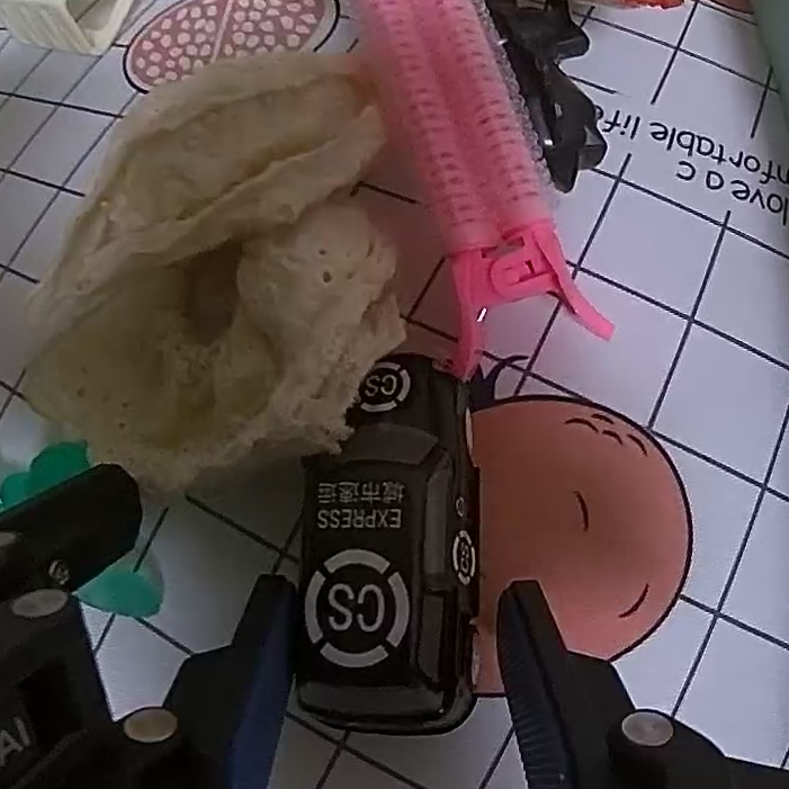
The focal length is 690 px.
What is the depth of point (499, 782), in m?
0.122
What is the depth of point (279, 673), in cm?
9.6
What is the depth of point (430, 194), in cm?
12.7
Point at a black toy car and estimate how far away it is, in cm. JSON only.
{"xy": [387, 609], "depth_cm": 10.3}
